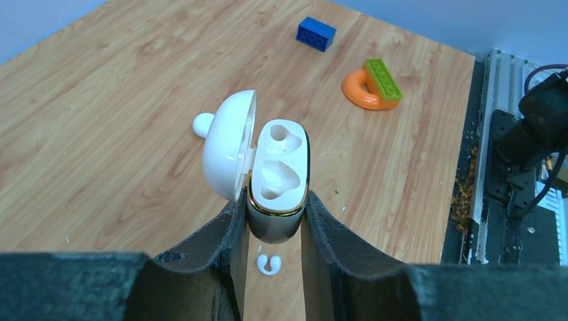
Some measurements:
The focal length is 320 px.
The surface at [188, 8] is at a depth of 62.7 cm.
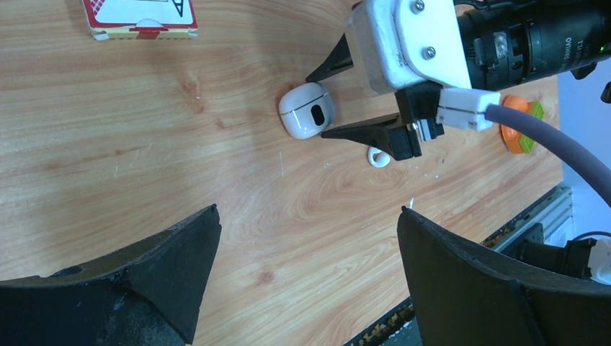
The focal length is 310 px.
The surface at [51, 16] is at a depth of 19.2 cm.
